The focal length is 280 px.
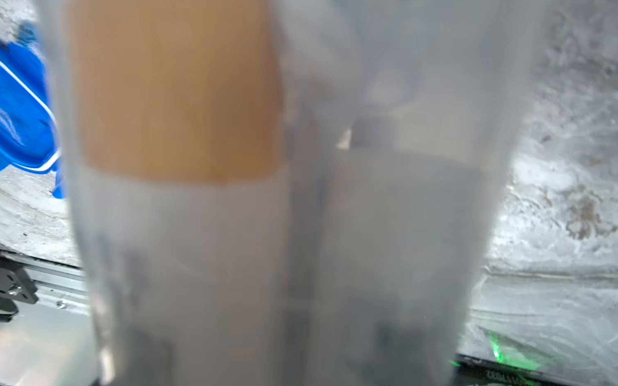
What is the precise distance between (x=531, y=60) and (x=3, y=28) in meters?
0.263

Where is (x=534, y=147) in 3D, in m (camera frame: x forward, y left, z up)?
(0.155, -0.110, 0.022)

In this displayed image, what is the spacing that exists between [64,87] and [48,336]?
15.68 inches

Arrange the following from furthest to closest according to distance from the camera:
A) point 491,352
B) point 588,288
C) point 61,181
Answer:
point 491,352 → point 588,288 → point 61,181

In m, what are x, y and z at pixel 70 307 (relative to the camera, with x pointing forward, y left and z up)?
(0.298, 0.282, -0.126)

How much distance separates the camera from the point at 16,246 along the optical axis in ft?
0.803

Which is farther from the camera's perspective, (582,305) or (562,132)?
(582,305)

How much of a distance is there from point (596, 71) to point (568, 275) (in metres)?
0.129

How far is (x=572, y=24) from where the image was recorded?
0.122 meters

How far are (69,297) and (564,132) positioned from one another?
0.443 m

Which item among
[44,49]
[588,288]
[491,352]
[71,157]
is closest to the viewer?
[44,49]

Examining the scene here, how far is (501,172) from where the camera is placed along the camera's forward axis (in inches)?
6.46

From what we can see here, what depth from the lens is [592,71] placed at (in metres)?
0.132

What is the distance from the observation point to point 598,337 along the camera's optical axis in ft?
0.802

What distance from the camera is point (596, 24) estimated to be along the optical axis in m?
0.122

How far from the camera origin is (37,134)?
0.526 ft

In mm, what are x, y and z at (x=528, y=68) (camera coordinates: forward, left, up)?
(132, -94, 51)

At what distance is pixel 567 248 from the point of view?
0.194 meters

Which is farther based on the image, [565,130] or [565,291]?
[565,291]

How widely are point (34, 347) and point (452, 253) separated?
58.0 centimetres

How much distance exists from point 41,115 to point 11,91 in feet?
0.065

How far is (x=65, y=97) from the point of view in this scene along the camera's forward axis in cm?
14.2

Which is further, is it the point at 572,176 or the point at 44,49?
the point at 572,176
